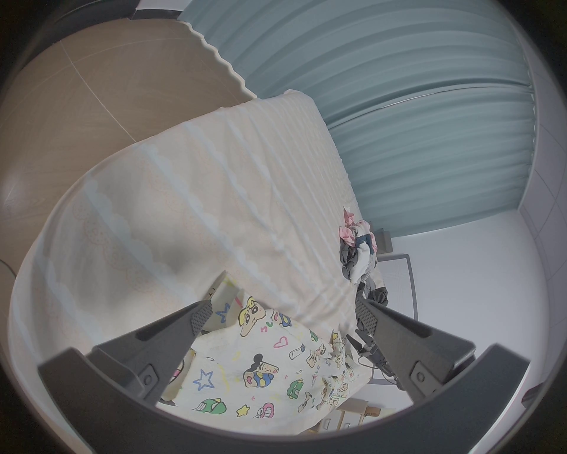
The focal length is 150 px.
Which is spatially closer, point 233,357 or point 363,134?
point 233,357

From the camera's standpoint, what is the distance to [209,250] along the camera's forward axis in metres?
0.166

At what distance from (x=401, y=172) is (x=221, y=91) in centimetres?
164.4

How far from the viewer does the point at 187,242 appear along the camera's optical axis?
14.7 centimetres

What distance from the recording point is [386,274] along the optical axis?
164.2cm

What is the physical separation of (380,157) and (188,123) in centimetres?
149.2

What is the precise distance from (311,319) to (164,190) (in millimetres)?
350

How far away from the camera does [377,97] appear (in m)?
0.804

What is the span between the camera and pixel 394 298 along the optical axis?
4.535 ft

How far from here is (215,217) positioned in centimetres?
18.0

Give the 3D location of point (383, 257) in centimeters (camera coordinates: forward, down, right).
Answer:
(181.8, 40.9, 134.2)

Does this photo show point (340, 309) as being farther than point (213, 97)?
No

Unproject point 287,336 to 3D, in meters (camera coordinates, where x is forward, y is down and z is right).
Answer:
(0.184, 0.151, 0.006)

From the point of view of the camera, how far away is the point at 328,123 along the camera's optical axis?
1.077m

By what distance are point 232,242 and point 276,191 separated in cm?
14.8

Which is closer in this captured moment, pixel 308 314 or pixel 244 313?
pixel 244 313

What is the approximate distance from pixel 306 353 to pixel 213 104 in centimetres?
115.3

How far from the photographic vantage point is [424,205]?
53.40 inches

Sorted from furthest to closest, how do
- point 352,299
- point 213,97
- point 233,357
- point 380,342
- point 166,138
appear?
point 213,97, point 352,299, point 166,138, point 233,357, point 380,342

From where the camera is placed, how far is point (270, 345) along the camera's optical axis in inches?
6.40

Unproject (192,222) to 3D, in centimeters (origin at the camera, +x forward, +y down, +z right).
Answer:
(15.6, -0.5, -10.1)

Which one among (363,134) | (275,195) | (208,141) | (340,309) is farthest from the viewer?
(363,134)

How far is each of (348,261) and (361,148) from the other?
3.624 feet
